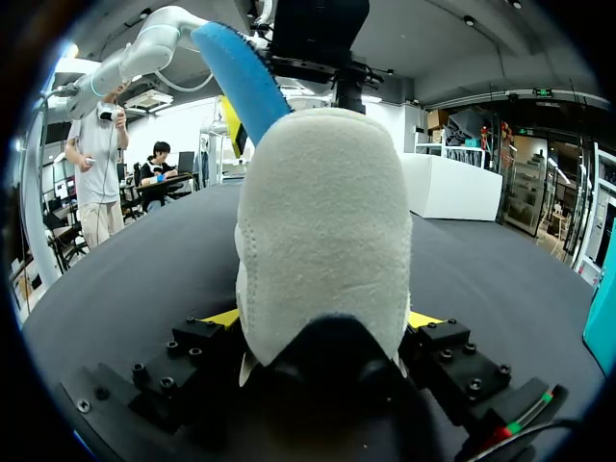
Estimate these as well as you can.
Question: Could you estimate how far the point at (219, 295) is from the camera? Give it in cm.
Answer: 15.3 cm

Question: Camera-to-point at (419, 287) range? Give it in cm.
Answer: 17.7 cm

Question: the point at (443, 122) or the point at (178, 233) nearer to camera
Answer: the point at (178, 233)

